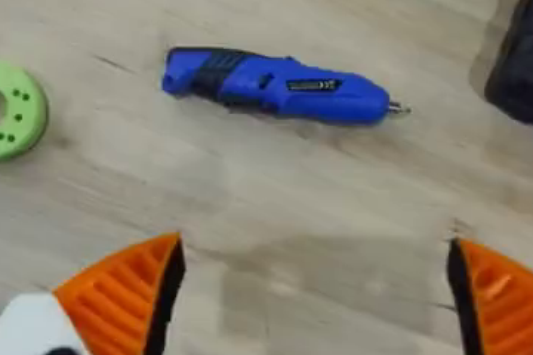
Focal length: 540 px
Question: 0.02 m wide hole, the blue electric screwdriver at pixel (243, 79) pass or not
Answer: No

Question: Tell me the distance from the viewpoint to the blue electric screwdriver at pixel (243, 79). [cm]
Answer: 47.3

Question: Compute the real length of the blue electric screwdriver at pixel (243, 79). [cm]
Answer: 23.0

